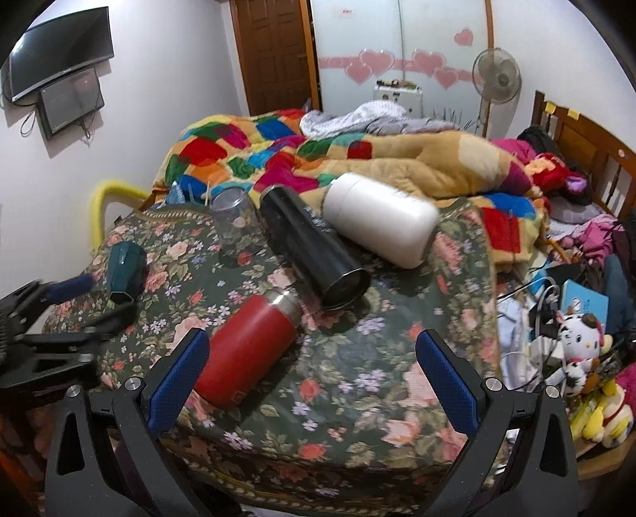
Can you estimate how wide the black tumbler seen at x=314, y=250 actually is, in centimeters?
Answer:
5.4 cm.
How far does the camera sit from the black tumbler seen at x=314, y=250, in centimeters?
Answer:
25.5 cm.
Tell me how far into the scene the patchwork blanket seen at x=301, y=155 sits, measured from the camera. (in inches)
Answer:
29.7 in.
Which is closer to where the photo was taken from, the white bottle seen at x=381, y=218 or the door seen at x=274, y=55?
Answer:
The white bottle.
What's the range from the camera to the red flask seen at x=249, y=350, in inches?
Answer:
7.8 in.
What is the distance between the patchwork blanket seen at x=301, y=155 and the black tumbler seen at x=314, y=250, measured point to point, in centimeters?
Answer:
60.4 cm.
